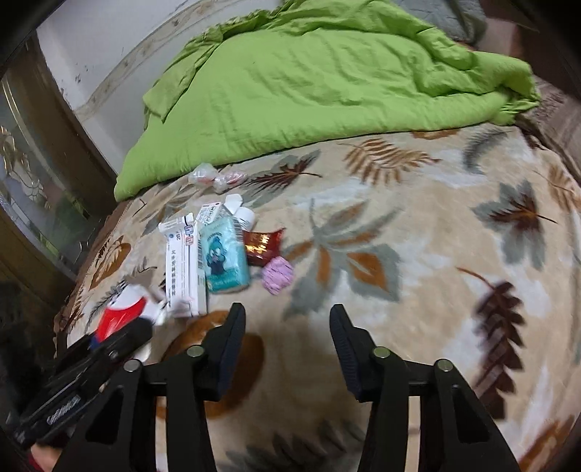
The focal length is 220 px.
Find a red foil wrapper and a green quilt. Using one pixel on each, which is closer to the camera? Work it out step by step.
Red foil wrapper: at (261, 245), depth ≈ 23.3 cm
Green quilt: at (326, 84), depth ≈ 37.6 cm
Compare the depths: 23.3 < 37.6
Closer to the camera: red foil wrapper
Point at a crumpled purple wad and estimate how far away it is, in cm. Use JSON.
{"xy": [277, 274], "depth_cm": 20.8}
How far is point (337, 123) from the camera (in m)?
0.363
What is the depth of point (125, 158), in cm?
57.3
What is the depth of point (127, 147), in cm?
86.3
